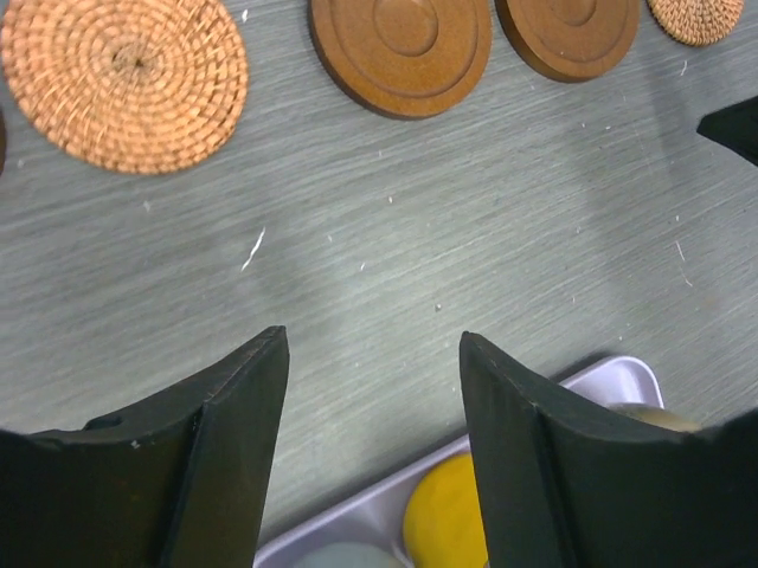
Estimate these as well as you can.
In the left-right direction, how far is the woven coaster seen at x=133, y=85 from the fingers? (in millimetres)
left 117

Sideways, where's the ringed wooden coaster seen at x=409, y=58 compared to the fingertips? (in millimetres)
right 18

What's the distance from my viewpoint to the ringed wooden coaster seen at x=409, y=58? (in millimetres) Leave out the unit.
263

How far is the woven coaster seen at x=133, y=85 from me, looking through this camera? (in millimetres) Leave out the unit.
221

